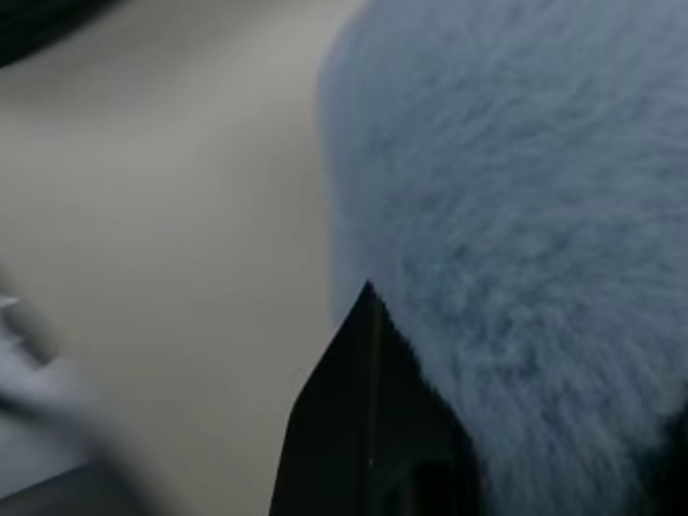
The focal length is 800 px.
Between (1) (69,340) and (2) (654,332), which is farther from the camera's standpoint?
(1) (69,340)

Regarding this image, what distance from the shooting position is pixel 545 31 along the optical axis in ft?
0.207

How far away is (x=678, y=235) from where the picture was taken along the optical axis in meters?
0.060

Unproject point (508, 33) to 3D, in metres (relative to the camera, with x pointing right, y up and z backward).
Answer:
(0.014, 0.019, -0.064)

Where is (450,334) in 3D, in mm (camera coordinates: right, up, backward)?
(8, -6, -63)

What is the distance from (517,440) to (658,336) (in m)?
0.013

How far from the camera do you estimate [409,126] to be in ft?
0.217

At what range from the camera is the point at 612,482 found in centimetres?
6.1

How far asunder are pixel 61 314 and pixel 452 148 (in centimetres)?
12.2

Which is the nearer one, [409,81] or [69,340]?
[409,81]

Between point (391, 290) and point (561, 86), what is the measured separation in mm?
22

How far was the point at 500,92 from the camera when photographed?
0.205ft

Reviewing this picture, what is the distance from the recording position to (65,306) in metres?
0.166

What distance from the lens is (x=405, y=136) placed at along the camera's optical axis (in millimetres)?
66

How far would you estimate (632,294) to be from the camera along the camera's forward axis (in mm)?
59

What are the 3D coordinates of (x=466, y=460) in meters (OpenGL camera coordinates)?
(0.010, -0.015, -0.062)

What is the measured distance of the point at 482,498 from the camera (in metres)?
0.063

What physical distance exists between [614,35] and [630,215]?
0.015 meters
